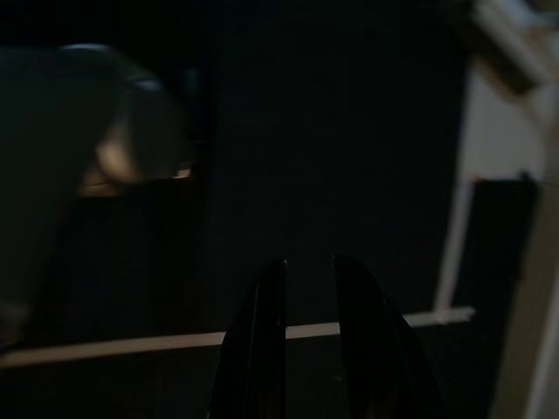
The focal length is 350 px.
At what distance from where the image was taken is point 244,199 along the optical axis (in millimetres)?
642

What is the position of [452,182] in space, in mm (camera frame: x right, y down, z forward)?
(356, -43, 717)

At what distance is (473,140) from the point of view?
0.70 m

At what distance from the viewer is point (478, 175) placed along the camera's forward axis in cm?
73.1

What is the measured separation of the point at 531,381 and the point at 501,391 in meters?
0.09

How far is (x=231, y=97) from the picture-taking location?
0.58 m

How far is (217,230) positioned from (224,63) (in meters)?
0.29

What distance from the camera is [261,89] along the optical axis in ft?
1.93

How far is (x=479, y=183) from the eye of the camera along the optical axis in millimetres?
737

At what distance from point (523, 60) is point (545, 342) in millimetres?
671

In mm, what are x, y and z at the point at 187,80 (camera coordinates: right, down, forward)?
(-147, -195, 556)

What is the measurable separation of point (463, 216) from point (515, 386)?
0.51 metres

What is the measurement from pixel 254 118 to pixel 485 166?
0.49 metres

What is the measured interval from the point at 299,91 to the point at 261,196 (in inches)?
7.80

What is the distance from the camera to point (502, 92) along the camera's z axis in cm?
65.7

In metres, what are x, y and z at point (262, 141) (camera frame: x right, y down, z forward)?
(-0.030, -0.108, 0.616)

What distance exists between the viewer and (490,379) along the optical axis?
0.91 meters

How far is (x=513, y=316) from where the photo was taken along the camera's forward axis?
2.805 ft
